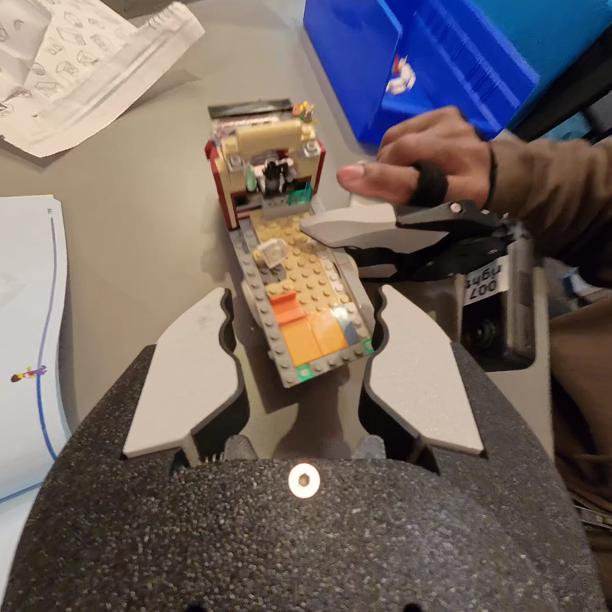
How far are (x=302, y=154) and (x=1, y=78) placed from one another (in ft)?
0.76

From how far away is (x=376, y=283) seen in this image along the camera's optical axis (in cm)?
23.6

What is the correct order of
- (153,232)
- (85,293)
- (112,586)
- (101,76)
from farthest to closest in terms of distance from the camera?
(101,76)
(153,232)
(85,293)
(112,586)

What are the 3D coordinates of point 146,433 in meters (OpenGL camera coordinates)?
(-0.038, -0.031, -0.062)

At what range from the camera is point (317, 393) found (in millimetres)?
179

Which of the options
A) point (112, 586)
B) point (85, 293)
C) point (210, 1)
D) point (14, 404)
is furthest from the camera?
point (210, 1)

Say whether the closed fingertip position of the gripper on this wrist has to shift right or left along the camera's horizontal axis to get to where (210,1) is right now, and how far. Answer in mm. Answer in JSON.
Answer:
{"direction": "left", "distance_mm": 127}

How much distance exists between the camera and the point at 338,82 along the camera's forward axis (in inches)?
13.14

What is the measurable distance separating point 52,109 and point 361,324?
279 millimetres

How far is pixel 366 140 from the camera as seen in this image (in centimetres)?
31.6

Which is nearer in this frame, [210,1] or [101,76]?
[101,76]

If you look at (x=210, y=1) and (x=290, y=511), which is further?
(x=210, y=1)

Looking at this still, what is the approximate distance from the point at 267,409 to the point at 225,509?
0.12 metres

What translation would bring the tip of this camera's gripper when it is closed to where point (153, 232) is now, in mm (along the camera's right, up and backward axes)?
(-111, 45, -45)

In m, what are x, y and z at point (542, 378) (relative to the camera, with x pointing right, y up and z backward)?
(0.234, -0.071, -0.254)

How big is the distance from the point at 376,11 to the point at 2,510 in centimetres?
43.8

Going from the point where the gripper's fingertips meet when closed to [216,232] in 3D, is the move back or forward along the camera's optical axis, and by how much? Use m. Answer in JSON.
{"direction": "forward", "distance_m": 0.062}

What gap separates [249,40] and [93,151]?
27.8 centimetres

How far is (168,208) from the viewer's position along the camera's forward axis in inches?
7.90

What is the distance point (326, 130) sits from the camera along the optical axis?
31.0 cm

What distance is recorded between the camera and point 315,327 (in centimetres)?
14.6

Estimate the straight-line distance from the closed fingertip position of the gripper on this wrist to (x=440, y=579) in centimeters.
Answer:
11.9

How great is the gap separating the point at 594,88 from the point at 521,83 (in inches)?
20.68

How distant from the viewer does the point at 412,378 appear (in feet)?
0.25

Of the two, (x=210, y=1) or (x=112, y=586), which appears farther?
(x=210, y=1)

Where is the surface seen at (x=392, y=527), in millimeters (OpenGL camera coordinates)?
(15, -38, -44)

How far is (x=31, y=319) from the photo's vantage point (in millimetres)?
127
